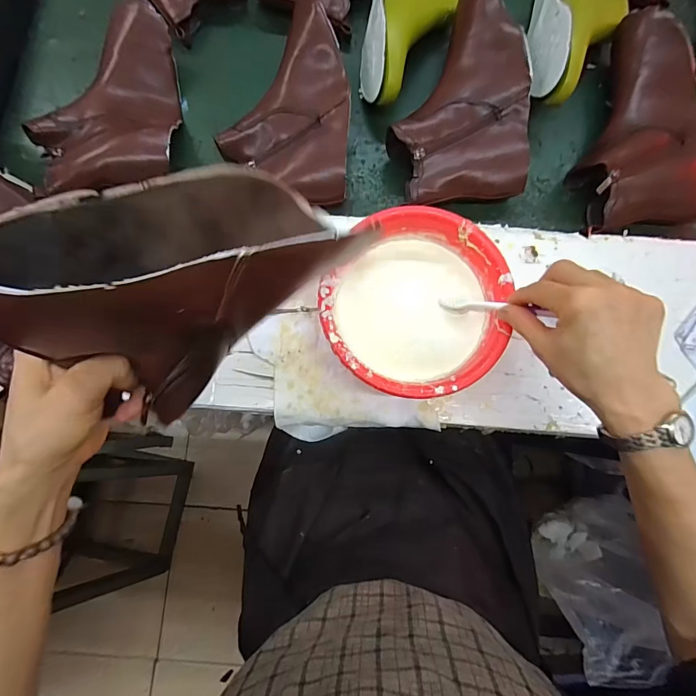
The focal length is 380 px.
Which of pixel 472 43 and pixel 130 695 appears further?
pixel 130 695

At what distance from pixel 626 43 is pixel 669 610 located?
65.2 cm

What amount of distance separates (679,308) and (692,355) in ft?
0.186

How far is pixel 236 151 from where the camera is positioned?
0.482 meters

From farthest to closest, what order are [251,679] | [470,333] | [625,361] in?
[470,333], [625,361], [251,679]

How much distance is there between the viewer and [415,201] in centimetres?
47.9

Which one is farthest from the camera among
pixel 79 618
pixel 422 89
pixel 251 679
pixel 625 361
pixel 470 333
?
pixel 79 618

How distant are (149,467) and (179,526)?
19.8 cm

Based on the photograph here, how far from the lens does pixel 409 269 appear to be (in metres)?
0.420

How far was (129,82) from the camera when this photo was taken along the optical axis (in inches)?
19.43

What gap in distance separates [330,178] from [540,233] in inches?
10.51

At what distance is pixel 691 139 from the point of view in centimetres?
46.9

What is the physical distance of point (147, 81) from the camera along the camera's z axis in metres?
0.504

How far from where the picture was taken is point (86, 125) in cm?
47.1

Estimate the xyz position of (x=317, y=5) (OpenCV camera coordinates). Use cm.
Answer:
(-3.8, -41.6, 45.3)

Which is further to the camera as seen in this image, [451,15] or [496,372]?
[451,15]

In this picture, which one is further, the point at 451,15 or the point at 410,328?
the point at 451,15

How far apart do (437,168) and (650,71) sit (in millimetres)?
309

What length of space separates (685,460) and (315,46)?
56.7 cm

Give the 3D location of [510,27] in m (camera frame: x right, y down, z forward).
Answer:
(0.197, -0.389, 0.459)

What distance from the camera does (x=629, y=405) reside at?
10.96 inches

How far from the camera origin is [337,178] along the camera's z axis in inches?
18.27

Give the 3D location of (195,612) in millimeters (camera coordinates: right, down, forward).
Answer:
(-438, 759, 1089)
